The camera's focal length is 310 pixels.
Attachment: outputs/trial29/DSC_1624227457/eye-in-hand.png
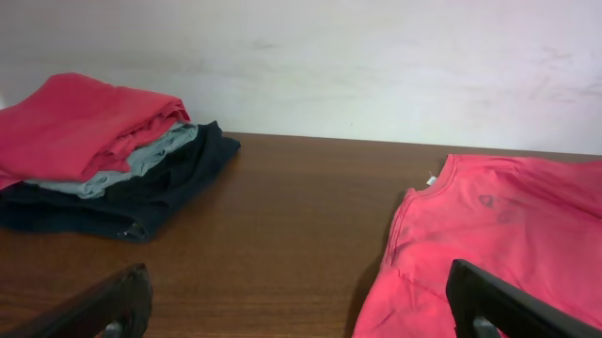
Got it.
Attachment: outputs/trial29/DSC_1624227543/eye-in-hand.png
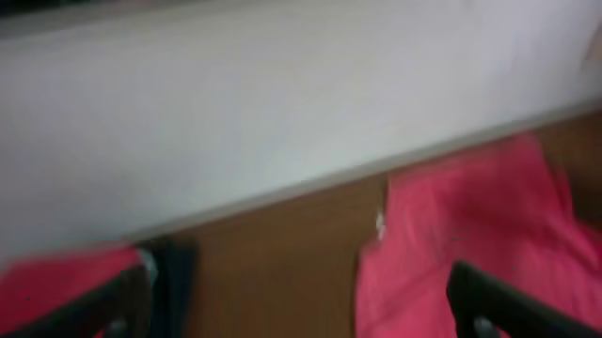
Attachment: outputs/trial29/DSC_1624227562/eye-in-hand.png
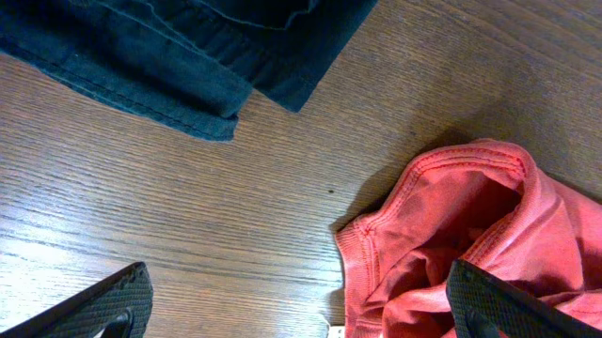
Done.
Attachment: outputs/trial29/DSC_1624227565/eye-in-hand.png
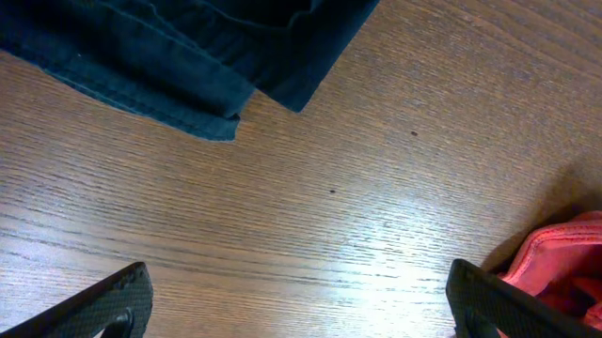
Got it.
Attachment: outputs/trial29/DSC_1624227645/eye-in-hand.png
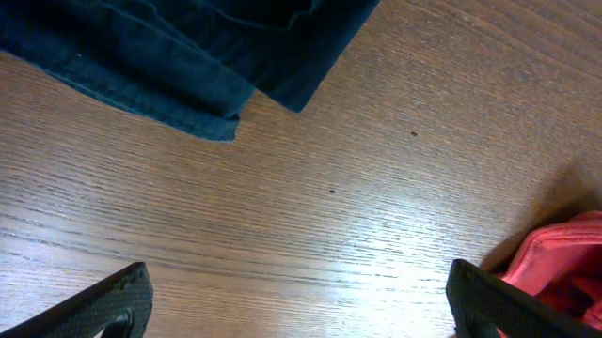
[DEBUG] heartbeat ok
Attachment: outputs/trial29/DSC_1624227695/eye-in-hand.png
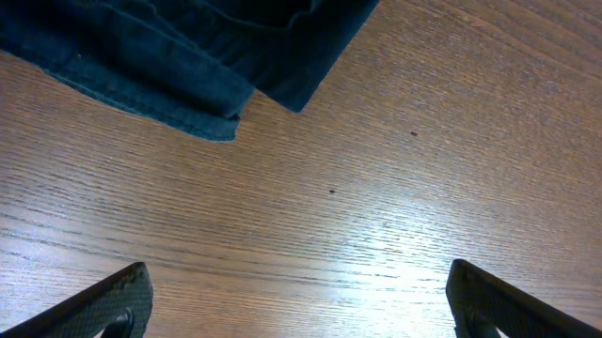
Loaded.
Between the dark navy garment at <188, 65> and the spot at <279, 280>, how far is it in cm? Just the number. 13.6
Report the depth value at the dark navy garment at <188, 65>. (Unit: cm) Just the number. 10.1
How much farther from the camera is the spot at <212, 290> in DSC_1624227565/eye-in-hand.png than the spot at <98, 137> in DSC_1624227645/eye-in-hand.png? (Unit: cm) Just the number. 4.4
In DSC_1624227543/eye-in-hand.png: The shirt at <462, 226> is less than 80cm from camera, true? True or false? true
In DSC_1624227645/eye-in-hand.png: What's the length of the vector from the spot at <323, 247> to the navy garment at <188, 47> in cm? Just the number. 13.0
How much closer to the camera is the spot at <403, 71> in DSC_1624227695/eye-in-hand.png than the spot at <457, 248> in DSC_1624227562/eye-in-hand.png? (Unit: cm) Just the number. 2.6
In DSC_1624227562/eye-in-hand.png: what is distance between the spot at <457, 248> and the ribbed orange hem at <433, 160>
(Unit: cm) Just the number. 5.6
